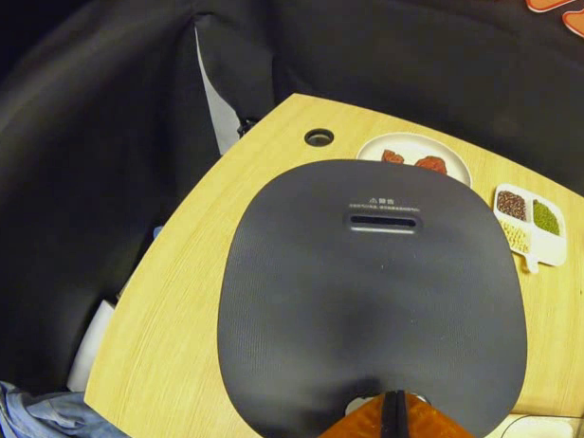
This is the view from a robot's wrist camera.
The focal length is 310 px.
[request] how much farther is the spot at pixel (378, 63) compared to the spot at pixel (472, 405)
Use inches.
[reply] 16.1 inches.
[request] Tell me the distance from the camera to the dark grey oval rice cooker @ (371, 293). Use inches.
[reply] 7.0 inches.
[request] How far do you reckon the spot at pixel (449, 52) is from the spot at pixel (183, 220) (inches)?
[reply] 21.8 inches.
